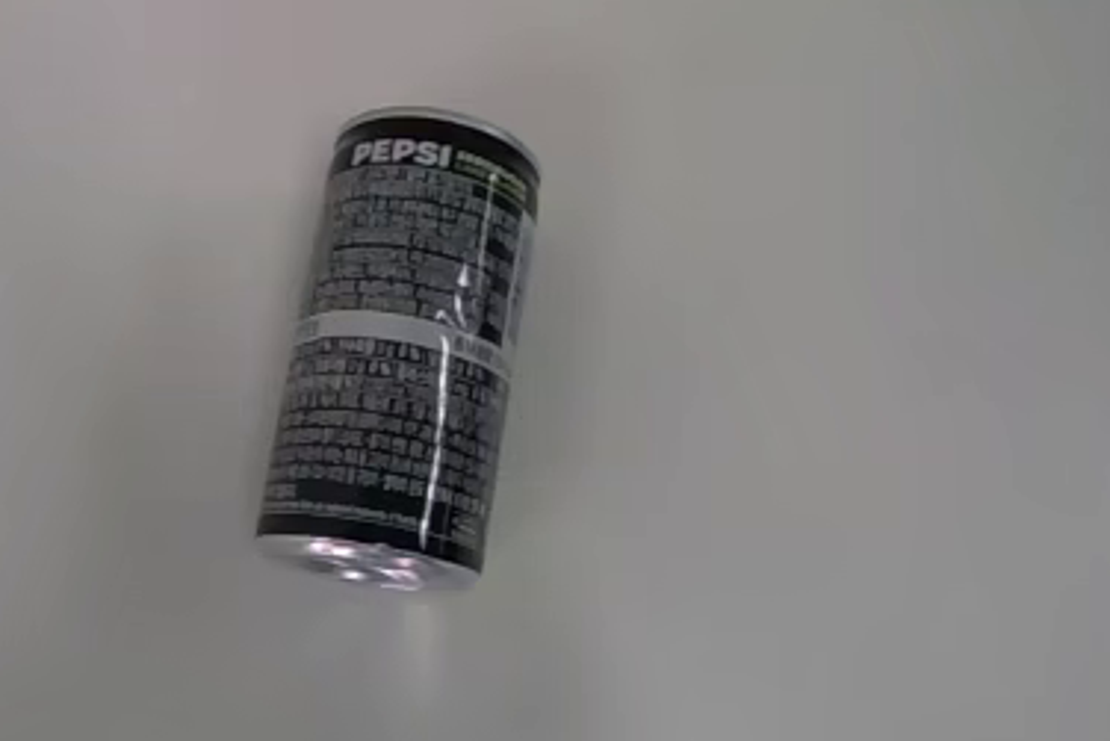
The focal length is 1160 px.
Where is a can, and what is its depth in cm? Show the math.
Location: (402, 349)
Edge pixels: (296, 327), (511, 365)
Size in the image = sqrt((511 - 296)**2 + (365 - 327)**2) = 218 px
Real size ~ 5.0 cm
Distance = focal length * real size / size in the image = 1160 * 5.0 / 218 = 26.6 cm
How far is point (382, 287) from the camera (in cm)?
25.5
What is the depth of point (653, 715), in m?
0.275
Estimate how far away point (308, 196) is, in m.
0.310
